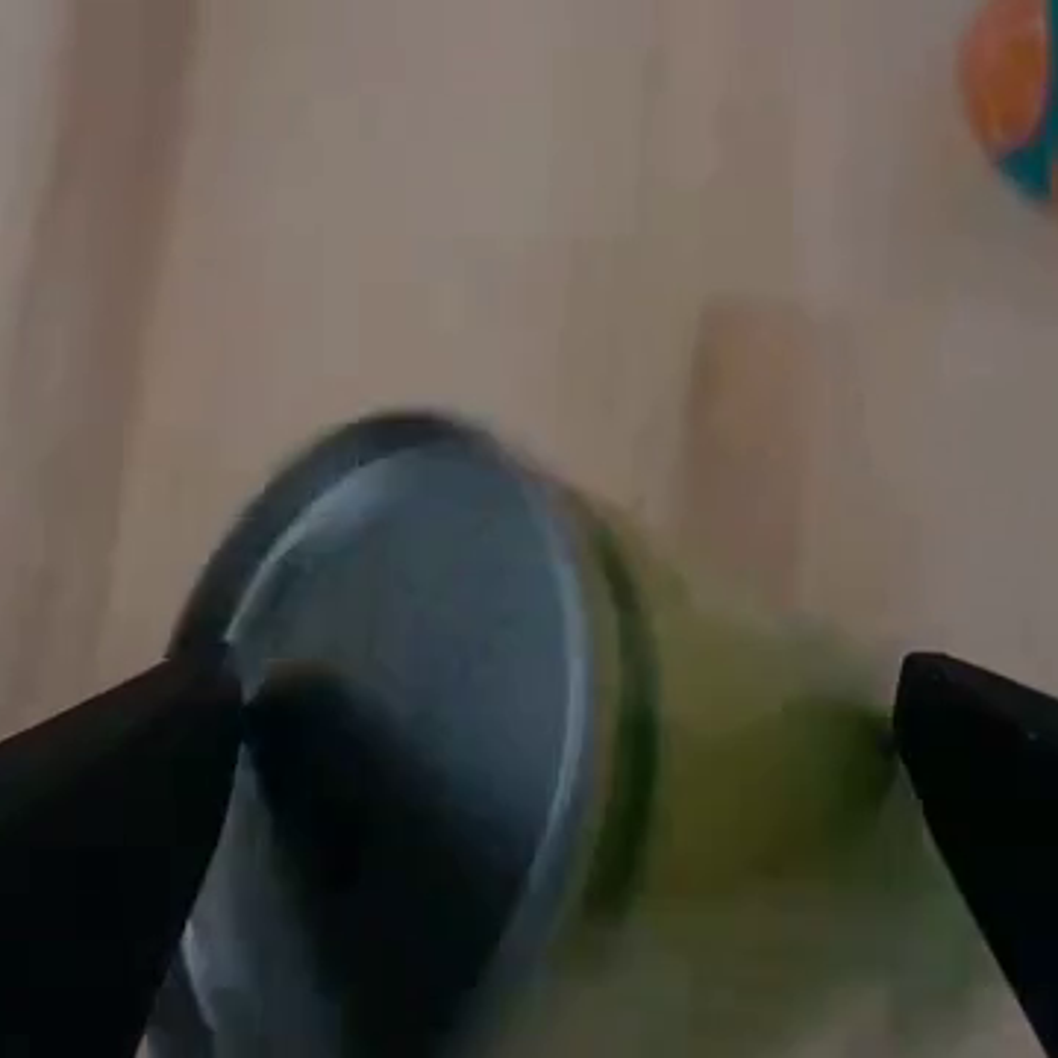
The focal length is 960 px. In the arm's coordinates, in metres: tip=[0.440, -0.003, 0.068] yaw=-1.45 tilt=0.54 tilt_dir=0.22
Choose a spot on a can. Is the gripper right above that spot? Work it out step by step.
Can: at (568, 768)
Spot straight below the gripper: (594, 703)
Error right in the picture ≈ -0.003 m
Error up in the picture ≈ -0.007 m
Picture right, in the arm's axes = (cos(yaw), sin(yaw)) = (cos(-1.45), sin(-1.45)) = (0.121, -0.993)
Picture up, in the arm's axes = (-sin(yaw), cos(yaw)) = (0.993, 0.121)
Move = error right * picture right + error up * picture up = -0.003 * (0.121, -0.993) + (-0.007) * (0.993, 0.121) = (-0.007, 0.002) m
New position = tip + move = (0.440, -0.003) + (-0.007, 0.002) = (0.433, -0.001) m
Length of the move = sqrt((-0.007)^2 + 0.002^2) = 0.007 m
Lined up (within 0.02 m)? 0.007 < 0.02, so yes
